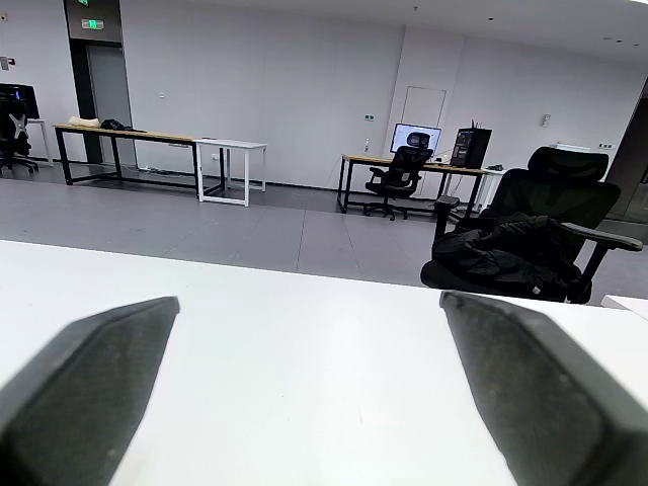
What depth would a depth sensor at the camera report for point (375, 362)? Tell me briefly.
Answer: Along the camera's viewing axis, point (375, 362) is 25.8 cm out.
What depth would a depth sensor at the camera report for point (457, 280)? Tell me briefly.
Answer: Along the camera's viewing axis, point (457, 280) is 97.1 cm out.
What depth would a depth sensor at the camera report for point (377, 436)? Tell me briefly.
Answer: Along the camera's viewing axis, point (377, 436) is 19.6 cm out.
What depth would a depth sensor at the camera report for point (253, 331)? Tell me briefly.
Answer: Along the camera's viewing axis, point (253, 331) is 27.9 cm out.
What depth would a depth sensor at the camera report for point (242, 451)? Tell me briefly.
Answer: Along the camera's viewing axis, point (242, 451) is 17.8 cm out.
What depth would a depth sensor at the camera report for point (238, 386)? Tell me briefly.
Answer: Along the camera's viewing axis, point (238, 386) is 22.0 cm out.
